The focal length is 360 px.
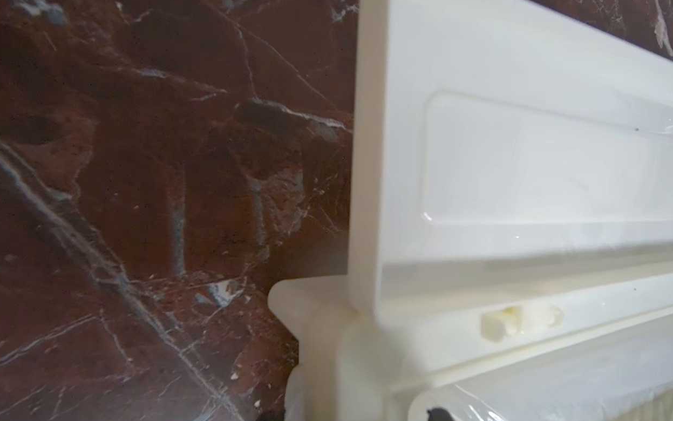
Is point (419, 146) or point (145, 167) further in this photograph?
point (145, 167)

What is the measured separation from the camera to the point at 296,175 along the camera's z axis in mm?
158

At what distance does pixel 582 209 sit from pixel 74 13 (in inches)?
6.90

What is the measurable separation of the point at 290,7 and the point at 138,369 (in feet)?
0.476

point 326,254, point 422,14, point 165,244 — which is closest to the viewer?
point 422,14

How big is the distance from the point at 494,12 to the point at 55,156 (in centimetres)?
13.6

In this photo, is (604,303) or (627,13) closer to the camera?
(604,303)

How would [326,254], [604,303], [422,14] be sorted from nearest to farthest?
[422,14]
[604,303]
[326,254]

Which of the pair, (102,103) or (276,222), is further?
(276,222)

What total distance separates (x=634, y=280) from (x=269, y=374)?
0.141m

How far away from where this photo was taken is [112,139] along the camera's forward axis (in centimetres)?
12.9

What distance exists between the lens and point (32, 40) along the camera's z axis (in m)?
0.120

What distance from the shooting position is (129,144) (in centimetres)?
13.1

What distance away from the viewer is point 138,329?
132 mm

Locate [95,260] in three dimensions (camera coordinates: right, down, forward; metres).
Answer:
(-0.082, 0.016, 0.127)

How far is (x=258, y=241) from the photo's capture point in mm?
151

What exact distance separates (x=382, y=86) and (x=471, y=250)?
1.89 inches

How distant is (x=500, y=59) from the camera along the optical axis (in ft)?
0.295

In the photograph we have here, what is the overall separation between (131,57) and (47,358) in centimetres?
9.8

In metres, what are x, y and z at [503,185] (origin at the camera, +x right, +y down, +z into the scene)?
(0.046, -0.006, 0.097)

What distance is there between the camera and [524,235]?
10.4cm

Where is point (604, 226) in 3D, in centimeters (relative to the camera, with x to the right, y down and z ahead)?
(9.2, 0.5, 11.9)

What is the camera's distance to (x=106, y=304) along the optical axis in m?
0.128
